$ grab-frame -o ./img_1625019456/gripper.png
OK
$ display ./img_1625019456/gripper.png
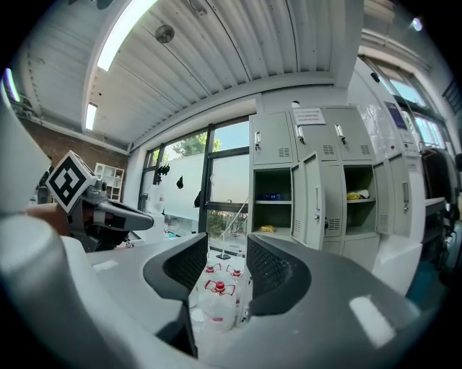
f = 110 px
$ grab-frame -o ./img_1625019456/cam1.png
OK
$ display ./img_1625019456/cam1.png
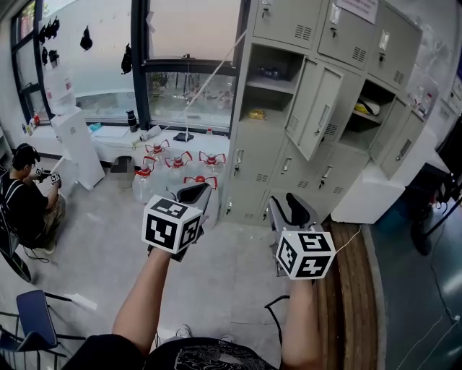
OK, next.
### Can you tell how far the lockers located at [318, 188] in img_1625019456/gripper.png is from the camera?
0.4m

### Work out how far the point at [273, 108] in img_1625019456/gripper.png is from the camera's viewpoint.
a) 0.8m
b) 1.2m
b

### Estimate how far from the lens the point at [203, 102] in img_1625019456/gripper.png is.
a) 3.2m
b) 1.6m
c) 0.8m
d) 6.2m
b

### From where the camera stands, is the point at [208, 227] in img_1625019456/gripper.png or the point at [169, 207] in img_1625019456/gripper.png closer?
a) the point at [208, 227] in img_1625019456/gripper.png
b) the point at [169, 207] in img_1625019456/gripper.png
a

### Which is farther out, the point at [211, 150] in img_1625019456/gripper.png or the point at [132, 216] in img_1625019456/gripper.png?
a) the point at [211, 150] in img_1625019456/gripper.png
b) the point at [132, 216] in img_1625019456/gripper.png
a

